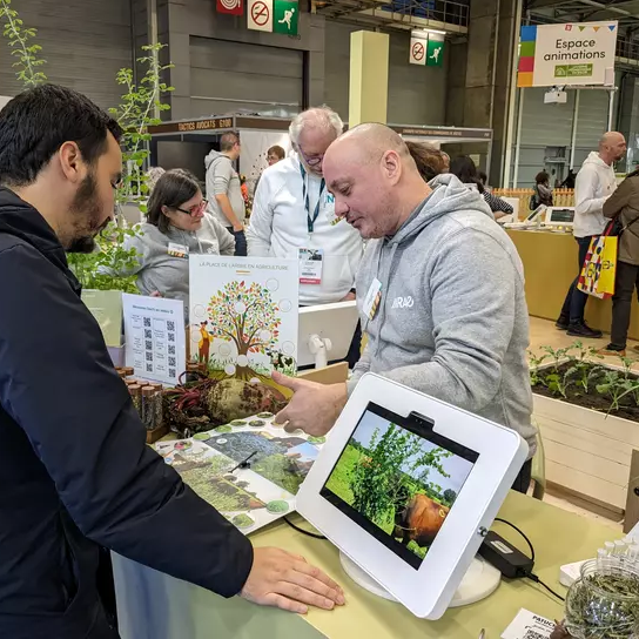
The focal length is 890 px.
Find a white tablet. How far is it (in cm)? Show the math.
Pixel: (410, 489)
Opposite edges: (396, 383), (422, 616)
Size in pixels = sqrt((422 - 396)**2 + (616 - 383)**2) = 234 px
Actual size ~ 30.5 cm
Distance = focal length * actual size / size in pixels = 890 * 30.5 / 234 = 116.0 cm
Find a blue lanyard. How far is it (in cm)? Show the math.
Pixel: (305, 197)
Opposite edges: (302, 165), (313, 231)
Size in pixels = sqrt((313 - 302)**2 + (231 - 165)**2) = 67 px
Actual size ~ 20.6 cm
Distance = focal length * actual size / size in pixels = 890 * 20.6 / 67 = 273.6 cm
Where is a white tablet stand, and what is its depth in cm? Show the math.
Pixel: (462, 597)
Opposite edges: (345, 573), (498, 585)
Size in pixels = sqrt((498 - 345)**2 + (585 - 573)**2) = 153 px
Actual size ~ 20.7 cm
Distance = focal length * actual size / size in pixels = 890 * 20.7 / 153 = 120.4 cm
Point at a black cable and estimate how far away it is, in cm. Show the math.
Pixel: (532, 558)
Opposite edges: (502, 518), (563, 601)
Size in pixels = sqrt((563 - 502)**2 + (601 - 518)**2) = 103 px
Actual size ~ 14.3 cm
Distance = focal length * actual size / size in pixels = 890 * 14.3 / 103 = 123.6 cm
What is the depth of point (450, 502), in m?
1.108
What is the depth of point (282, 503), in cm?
142.0
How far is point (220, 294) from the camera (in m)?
1.850
